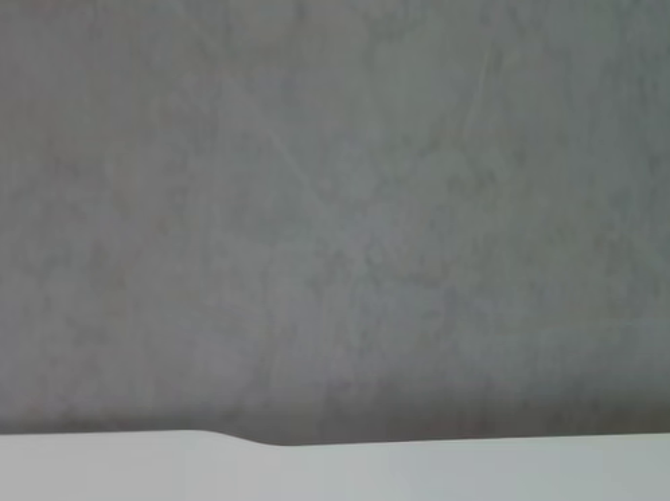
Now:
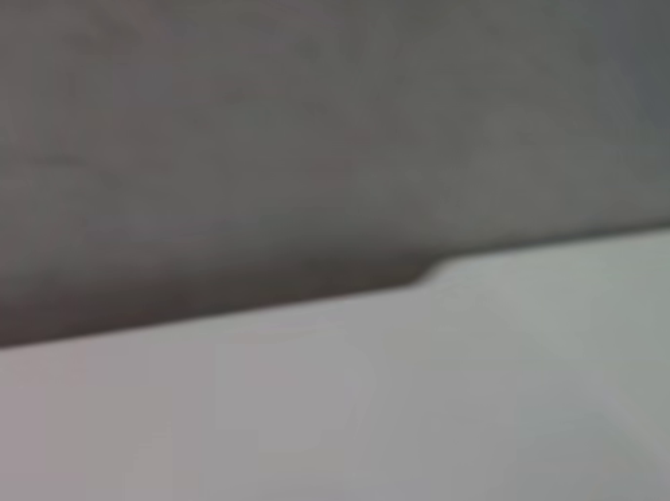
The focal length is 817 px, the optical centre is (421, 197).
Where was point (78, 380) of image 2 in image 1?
[403, 467]
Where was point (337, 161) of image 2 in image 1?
[607, 292]
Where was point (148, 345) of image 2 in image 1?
[452, 447]
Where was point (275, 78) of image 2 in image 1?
[564, 211]
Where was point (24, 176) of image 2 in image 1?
[368, 282]
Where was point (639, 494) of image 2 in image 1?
out of view
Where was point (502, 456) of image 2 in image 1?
out of view
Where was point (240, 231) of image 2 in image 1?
[522, 352]
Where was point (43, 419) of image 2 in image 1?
[385, 492]
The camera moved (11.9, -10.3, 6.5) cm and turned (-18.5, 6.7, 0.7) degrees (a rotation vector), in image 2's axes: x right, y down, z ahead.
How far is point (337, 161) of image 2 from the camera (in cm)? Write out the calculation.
In image 1: (607, 292)
Lens distortion: small
Corrected for the turn = (607, 292) rotated by (18.5, -6.7, -0.7) degrees = (509, 24)
Disparity in x = 509 - 337 = 172 px
Pixels from centre = 509 - 421 = 88 px
Depth = (focal length * move right - pixels from centre * move ahead) / disparity = (817 * 11.9 - 88 * 6.5) / 172 = (9722.3 - 572) / 172 = 9150.3 / 172 = 53.2 cm
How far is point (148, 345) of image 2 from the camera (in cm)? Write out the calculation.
In image 1: (452, 447)
Lens distortion: small
Corrected for the turn = (452, 447) rotated by (18.5, -6.7, -0.7) degrees = (358, 176)
Disparity in x = 358 - 148 = 210 px
Pixels from centre = 358 - 421 = -63 px
Depth = (focal length * move right - pixels from centre * move ahead) / disparity = (817 * 11.9 - (-63) * 6.5) / 210 = (9722.3 - (-409.5)) / 210 = 10131.8 / 210 = 48.2 cm
